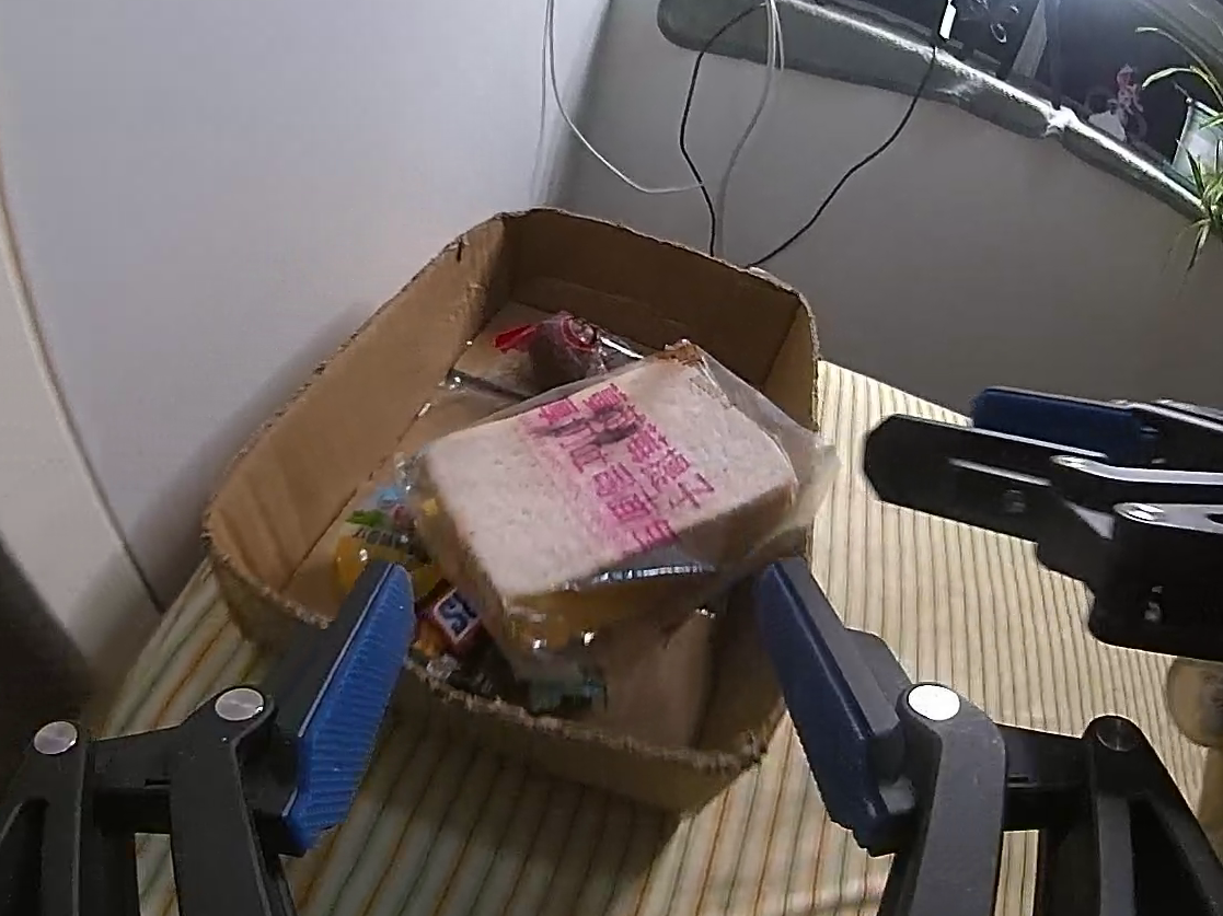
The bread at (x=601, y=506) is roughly 110mm across.
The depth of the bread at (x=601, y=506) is 192mm.
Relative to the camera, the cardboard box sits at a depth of 244mm.
